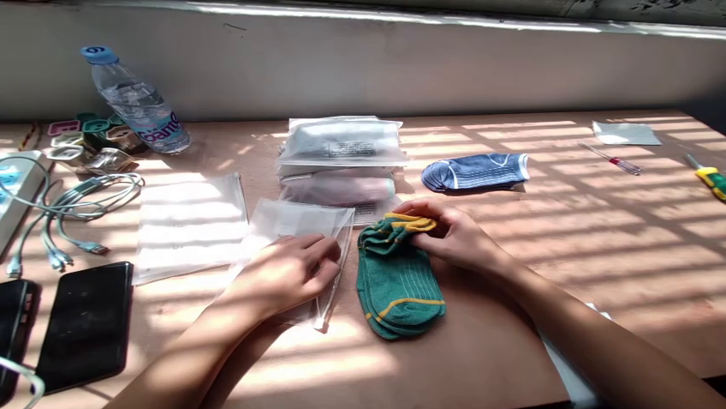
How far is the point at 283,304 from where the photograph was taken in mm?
279

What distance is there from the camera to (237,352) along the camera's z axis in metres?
0.29

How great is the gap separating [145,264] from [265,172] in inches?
9.24

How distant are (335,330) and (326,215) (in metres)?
0.18

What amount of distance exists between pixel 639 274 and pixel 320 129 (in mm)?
529

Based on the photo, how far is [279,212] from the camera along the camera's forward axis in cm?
37.7

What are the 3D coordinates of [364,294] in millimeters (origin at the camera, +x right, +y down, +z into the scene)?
(2, 141, 324)

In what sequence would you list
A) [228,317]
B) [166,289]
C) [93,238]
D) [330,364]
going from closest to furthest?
[228,317] → [330,364] → [166,289] → [93,238]

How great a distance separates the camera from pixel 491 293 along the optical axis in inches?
13.48

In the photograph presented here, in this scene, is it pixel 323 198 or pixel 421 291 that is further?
pixel 323 198

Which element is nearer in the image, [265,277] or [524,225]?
[265,277]

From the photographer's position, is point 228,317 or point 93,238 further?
point 93,238

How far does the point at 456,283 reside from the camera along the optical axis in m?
0.35

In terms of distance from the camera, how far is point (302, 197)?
0.40m

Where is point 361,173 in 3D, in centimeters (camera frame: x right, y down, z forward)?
(-0.3, -6.4, 41.7)

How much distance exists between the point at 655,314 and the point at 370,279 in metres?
0.36

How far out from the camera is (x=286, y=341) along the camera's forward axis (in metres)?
0.30

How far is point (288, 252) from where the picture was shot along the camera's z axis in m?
0.29

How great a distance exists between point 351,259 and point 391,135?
0.823 ft

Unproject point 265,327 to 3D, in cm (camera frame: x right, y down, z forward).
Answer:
(-11.2, 18.6, 31.1)

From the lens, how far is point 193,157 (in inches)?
18.45

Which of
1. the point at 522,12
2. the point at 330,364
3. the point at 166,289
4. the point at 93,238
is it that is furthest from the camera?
the point at 522,12

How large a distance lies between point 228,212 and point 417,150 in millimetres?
359
